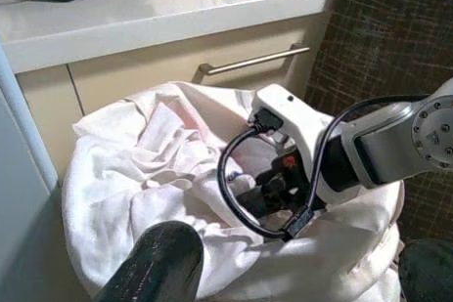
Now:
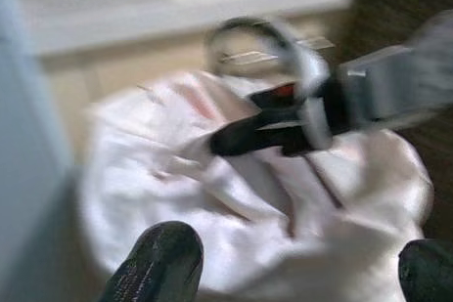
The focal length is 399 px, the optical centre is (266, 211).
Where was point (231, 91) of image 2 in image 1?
[215, 101]
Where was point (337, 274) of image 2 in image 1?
[318, 274]
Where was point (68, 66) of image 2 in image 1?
[54, 81]
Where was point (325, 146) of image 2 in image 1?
moved
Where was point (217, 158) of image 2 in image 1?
moved
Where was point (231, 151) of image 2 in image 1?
moved
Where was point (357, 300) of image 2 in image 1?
[341, 300]
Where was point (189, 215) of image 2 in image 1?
hidden
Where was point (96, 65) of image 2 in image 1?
[82, 80]
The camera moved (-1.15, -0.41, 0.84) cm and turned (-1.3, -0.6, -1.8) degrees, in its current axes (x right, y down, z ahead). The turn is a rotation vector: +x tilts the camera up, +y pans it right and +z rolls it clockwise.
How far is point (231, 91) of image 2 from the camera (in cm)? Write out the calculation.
Same point in image 1: (215, 101)
Lens distortion: small
With the camera's turn undone = (215, 101) rotated by (1.3, 0.6, 1.8) degrees = (223, 90)
Disparity in x = 223 - 231 = -8 px, too small to triangulate
Depth ≈ 53.0 cm
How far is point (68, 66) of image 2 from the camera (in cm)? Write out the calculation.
Same point in image 1: (54, 81)
Lens distortion: small
With the camera's turn undone = (54, 81) rotated by (1.3, 0.6, 1.8) degrees = (62, 65)
Disparity in x = 62 - 68 = -6 px, too small to triangulate
Depth ≈ 46.8 cm
